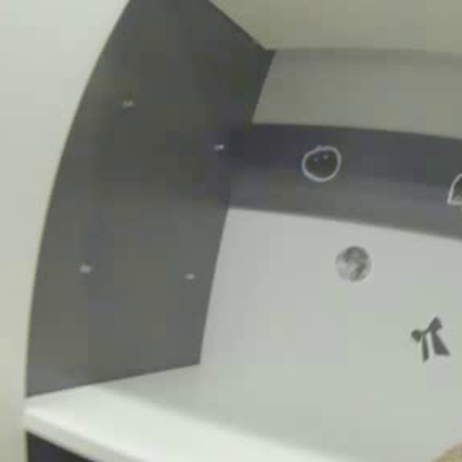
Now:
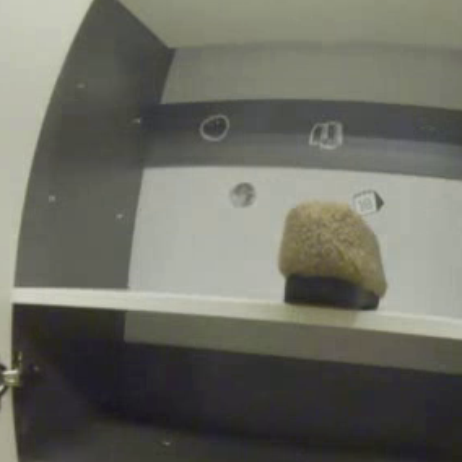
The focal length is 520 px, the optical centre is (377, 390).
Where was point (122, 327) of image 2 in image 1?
hidden
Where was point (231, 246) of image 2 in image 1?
[337, 331]
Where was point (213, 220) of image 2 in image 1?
[315, 293]
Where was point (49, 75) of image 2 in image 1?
[68, 98]
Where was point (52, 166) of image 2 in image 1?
[88, 220]
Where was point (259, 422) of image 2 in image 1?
out of view
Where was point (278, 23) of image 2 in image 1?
[413, 27]
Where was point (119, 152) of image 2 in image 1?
[190, 191]
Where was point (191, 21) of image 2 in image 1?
[292, 14]
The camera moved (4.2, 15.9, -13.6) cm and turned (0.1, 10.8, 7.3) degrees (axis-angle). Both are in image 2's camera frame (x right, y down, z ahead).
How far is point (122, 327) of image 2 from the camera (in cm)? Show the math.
Match in image 1: hidden, so can't triangulate
Depth ~ 64.7 cm
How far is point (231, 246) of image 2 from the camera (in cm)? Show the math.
Match in image 1: (337, 331)
Lens distortion: too large to triangulate
Depth ~ 64.8 cm
